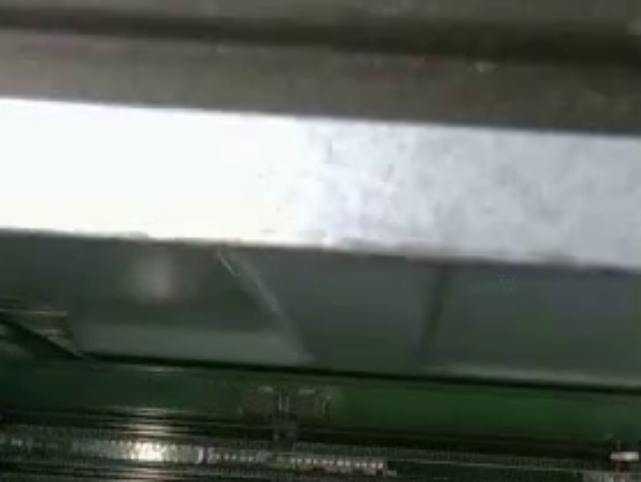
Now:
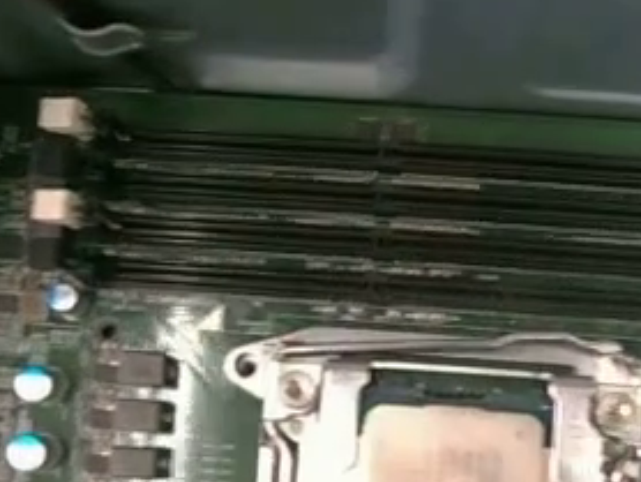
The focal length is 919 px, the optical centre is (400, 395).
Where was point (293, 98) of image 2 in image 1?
[182, 364]
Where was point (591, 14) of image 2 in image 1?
[489, 343]
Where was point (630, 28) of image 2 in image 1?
[535, 350]
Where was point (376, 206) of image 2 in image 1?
out of view
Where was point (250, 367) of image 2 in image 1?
out of view
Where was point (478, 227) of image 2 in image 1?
out of view
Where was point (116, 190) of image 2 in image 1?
out of view
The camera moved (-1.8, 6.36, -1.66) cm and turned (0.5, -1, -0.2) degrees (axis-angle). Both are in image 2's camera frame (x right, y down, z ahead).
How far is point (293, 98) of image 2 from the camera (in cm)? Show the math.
In image 1: (182, 364)
Lens distortion: small
Corrected for the turn = (182, 364) rotated by (-0.5, 1, 0.2) degrees = (199, 371)
Shift in y = 371 − 98 = 273 px
Pixels from centre = 371 − 395 = -24 px
Depth = (focal length × move down − pixels from centre × move ahead) / shift = (919 × 6.36 − (-24) × (-1.66)) / 273 = (5844.84 − 39.84) / 273 = 5805 / 273 = 21.3 cm
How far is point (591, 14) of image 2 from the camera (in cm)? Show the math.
In image 1: (489, 343)
Lens distortion: small
Corrected for the turn = (489, 343) rotated by (-0.5, 1, 0.2) degrees = (505, 351)
Shift in y = 351 − 14 = 337 px
Pixels from centre = 351 − 395 = -44 px
Depth = (focal length × move down − pixels from centre × move ahead) / shift = (919 × 6.36 − (-44) × (-1.66)) / 337 = (5844.84 − 73.04) / 337 = 5771.8 / 337 = 17.1 cm
